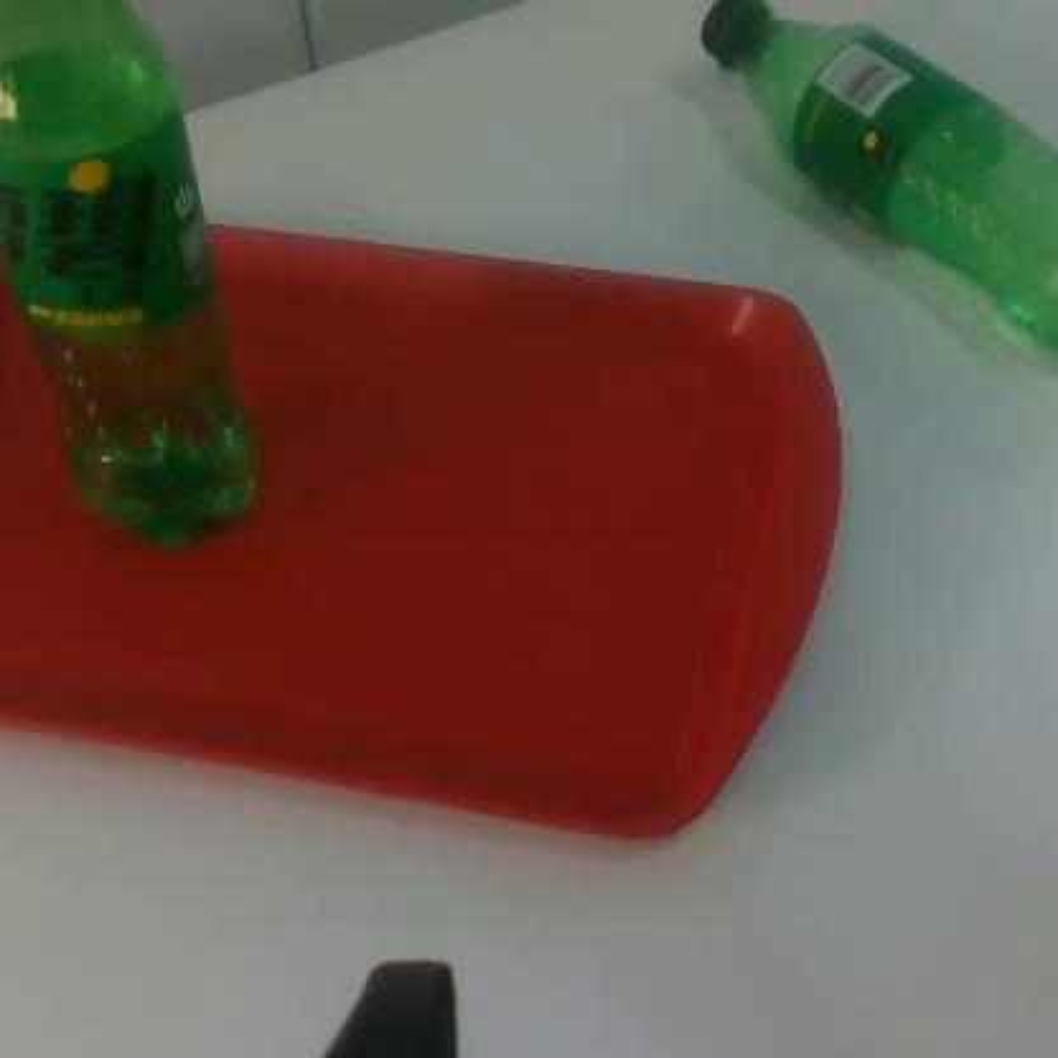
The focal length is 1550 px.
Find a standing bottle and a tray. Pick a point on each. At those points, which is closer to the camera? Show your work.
Standing bottle: at (108, 306), depth ≈ 46.6 cm
Tray: at (515, 560), depth ≈ 53.4 cm
Compare the depths: 46.6 < 53.4
Closer to the camera: standing bottle
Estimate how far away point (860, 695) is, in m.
0.495
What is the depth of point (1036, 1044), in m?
0.418
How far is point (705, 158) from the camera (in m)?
0.689
